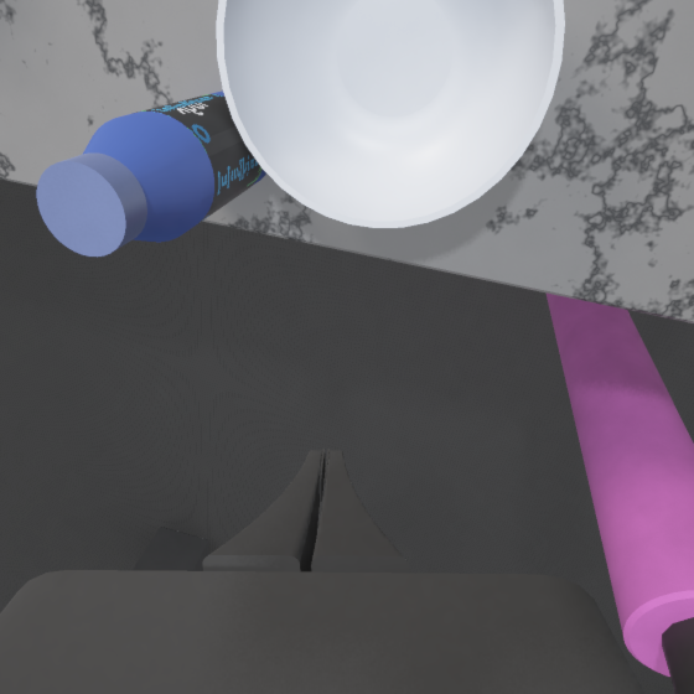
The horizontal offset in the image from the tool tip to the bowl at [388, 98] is 22 millimetres to the right.
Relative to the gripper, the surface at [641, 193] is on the right.
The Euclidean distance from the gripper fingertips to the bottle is 109 millimetres.
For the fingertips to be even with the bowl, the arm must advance 116 millimetres.
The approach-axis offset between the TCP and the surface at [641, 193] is 106 millimetres.
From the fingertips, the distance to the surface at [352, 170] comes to 142 millimetres.
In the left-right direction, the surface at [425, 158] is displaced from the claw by 39 millimetres to the right.
